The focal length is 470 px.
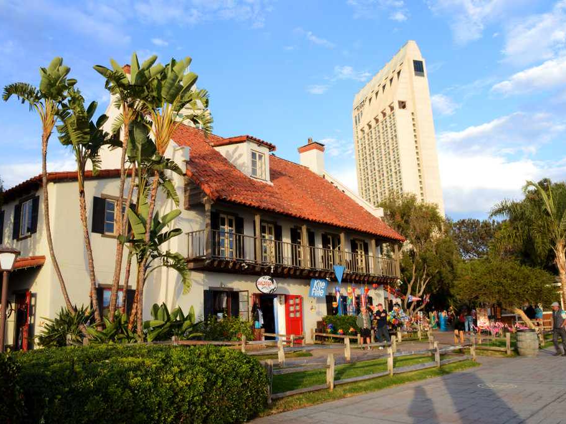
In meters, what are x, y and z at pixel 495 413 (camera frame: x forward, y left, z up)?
(7.52, -3.33, -3.16)

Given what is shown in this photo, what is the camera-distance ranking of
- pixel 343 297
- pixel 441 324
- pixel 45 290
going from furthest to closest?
pixel 441 324, pixel 343 297, pixel 45 290

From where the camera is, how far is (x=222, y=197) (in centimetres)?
1671

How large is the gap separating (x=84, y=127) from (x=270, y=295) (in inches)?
415

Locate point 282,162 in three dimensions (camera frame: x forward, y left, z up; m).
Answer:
(27.02, 0.06, 2.84)

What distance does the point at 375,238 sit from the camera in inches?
1011

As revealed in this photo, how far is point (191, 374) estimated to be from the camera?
6.60 metres

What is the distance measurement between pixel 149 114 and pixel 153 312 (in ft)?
28.2

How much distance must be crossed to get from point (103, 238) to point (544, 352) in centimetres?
1564

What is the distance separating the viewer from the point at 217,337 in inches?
622

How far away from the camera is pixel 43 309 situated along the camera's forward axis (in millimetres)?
14550

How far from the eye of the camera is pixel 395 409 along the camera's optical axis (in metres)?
7.88

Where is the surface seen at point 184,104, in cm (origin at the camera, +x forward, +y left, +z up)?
(1368, 286, 312)

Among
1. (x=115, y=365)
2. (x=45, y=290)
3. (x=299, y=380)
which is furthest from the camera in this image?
(x=45, y=290)

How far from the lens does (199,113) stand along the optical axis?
1503 centimetres

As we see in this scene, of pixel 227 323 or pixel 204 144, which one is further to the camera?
pixel 204 144

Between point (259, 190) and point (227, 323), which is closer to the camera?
point (227, 323)

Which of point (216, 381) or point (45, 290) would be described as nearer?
point (216, 381)

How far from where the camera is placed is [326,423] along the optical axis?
706 centimetres

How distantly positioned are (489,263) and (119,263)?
50.1 feet

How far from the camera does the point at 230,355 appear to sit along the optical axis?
24.5ft

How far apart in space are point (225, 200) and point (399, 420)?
11177mm

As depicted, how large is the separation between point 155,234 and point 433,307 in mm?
34954
